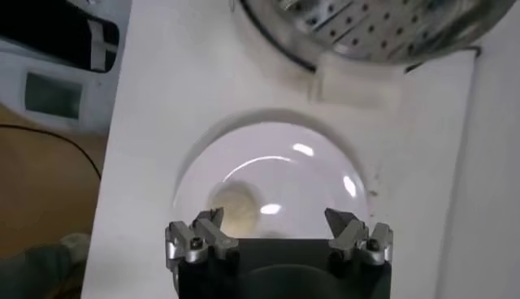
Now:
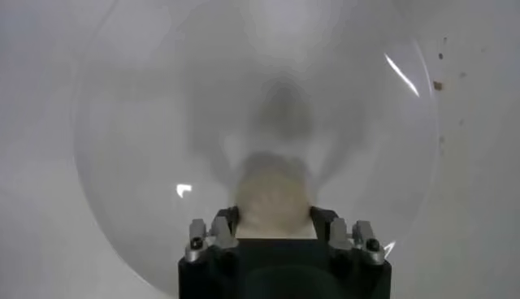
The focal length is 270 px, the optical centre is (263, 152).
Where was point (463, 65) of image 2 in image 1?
[389, 183]
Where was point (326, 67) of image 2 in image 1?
[307, 184]
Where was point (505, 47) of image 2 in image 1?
[414, 174]
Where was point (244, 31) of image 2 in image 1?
[263, 163]
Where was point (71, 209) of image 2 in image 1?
[158, 256]
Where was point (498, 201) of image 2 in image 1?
[408, 265]
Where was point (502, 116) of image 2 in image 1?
[412, 214]
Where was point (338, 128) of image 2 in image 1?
[313, 218]
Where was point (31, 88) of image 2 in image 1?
[145, 188]
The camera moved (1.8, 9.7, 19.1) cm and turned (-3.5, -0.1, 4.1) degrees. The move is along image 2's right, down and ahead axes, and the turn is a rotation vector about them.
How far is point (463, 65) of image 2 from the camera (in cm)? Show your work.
Match in image 1: (389, 183)
Lens distortion: small
Corrected for the turn = (389, 183) rotated by (3.5, 0.1, -4.1) degrees = (390, 157)
Shift in y = 157 - 65 = 92 px
Pixels from centre = 157 - 152 = 5 px
Depth = (focal length · move down - pixels from centre · move ahead) / shift = (270 · 9.7 - 5 · 19.1) / 92 = (2619 - 95.5) / 92 = 2523.5 / 92 = 27.4 cm
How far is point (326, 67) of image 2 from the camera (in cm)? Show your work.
Match in image 1: (307, 184)
Lens distortion: small
Corrected for the turn = (307, 184) rotated by (3.5, 0.1, -4.1) degrees = (309, 164)
Shift in y = 164 - 67 = 97 px
Pixels from centre = 164 - 152 = 12 px
Depth = (focal length · move down - pixels from centre · move ahead) / shift = (270 · 9.7 - 12 · 19.1) / 97 = (2619 - 229.2) / 97 = 2389.8 / 97 = 24.6 cm
